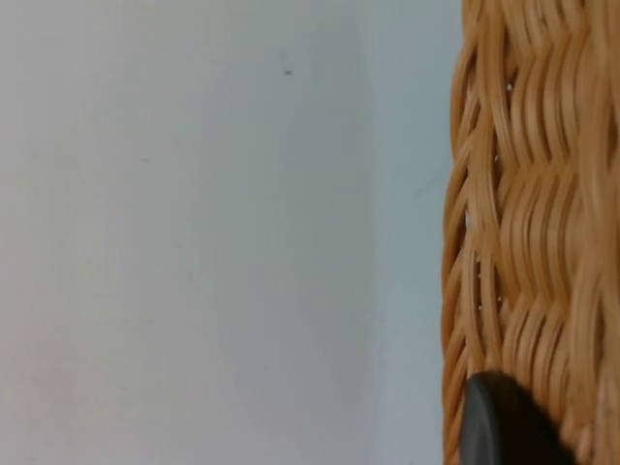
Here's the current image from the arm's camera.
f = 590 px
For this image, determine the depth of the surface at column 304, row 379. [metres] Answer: 0.327 m
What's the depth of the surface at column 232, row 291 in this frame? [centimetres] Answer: 31.7 cm
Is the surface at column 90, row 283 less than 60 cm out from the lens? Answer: Yep
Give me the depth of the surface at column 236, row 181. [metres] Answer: 0.321 m
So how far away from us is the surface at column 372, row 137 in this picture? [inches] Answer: 13.2 in
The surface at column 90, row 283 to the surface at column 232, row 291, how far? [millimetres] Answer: 70 mm
